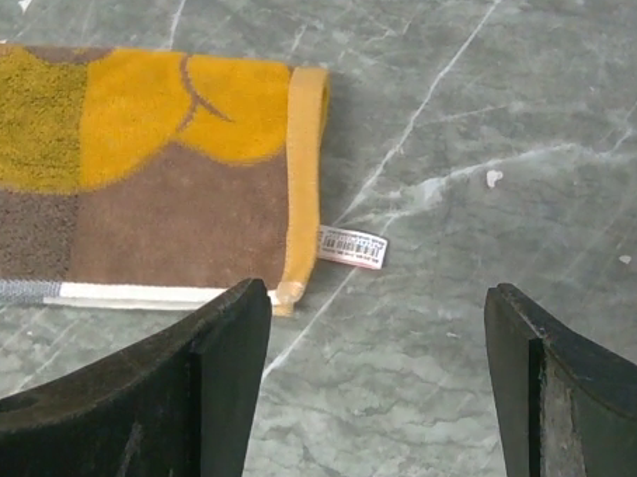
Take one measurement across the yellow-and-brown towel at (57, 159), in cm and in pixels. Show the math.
True size ≈ 12.6 cm
Opposite edges: (54, 302), (61, 48)
Apparent size = √((61 − 54)² + (302 − 48)²) = 254 px
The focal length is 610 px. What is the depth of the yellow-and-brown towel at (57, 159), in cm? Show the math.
Depth = focal length × true size / apparent size = 610 × 12.6 / 254 = 30.3 cm
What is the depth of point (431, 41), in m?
0.325
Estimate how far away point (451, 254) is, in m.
0.294
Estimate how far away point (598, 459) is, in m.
0.064
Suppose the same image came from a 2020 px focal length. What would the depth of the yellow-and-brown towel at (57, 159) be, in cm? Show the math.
Depth = focal length × true size / apparent size = 2020 × 12.6 / 254 = 100.2 cm
